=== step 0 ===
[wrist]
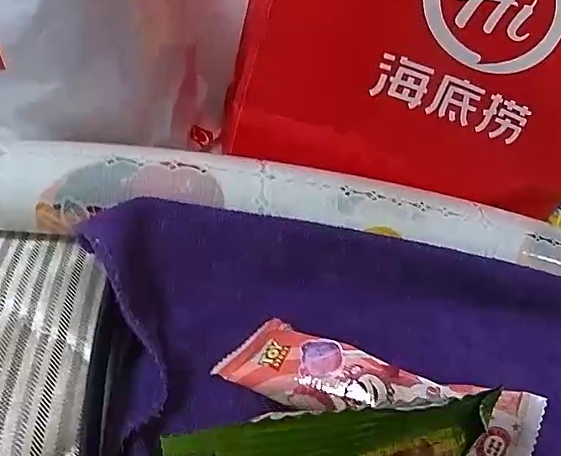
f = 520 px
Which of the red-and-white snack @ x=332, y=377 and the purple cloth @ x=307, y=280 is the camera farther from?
purple cloth

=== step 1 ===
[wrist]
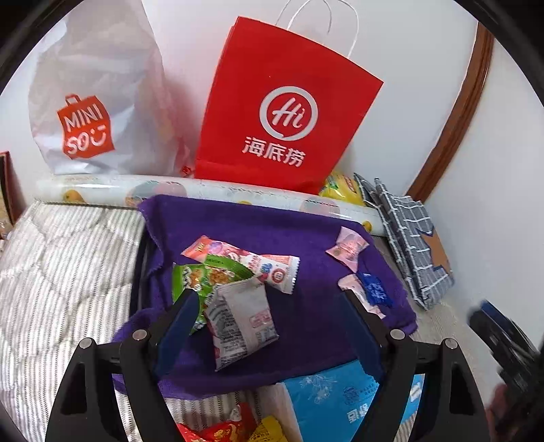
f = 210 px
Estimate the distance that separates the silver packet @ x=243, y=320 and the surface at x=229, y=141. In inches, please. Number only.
9.3

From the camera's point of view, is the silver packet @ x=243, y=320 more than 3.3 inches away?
Yes.

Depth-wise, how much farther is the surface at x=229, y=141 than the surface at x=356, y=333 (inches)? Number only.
7.5

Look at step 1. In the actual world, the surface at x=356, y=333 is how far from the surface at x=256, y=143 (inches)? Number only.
10.9

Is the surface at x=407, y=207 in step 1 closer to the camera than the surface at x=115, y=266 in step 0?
No.

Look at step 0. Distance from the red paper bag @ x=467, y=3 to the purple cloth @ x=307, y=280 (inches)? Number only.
6.6

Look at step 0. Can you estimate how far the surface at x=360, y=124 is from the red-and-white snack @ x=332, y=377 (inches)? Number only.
6.2

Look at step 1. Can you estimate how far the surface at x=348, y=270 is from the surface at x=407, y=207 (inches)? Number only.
13.9

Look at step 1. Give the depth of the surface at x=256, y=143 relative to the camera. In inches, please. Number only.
11.2

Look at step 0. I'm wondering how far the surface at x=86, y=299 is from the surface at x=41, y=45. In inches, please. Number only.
4.5

